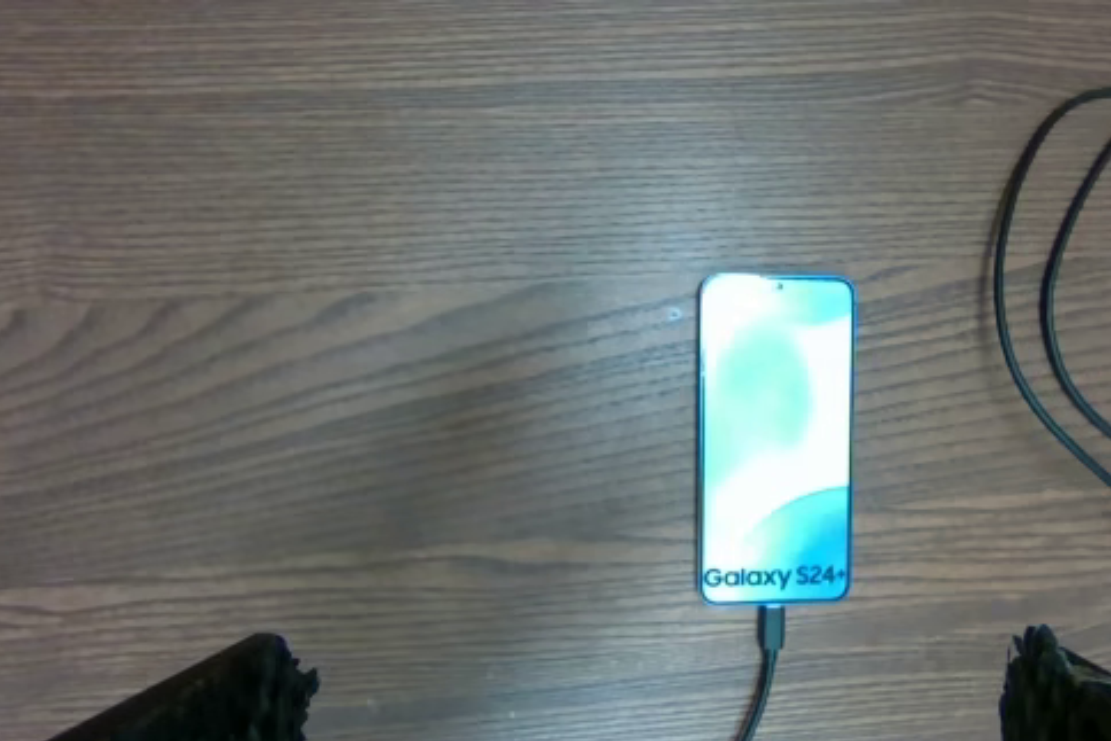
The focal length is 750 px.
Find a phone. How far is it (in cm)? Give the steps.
Location: (777, 320)
Edge pixels: (777, 276), (777, 602)
Apparent size = 602 - 276 = 326 px
Real size ≈ 15.7 cm
Depth = focal length * real size / apparent size = 750 * 15.7 / 326 = 36.1 cm
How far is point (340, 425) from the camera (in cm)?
34.0
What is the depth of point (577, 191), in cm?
34.9
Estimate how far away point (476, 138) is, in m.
0.343
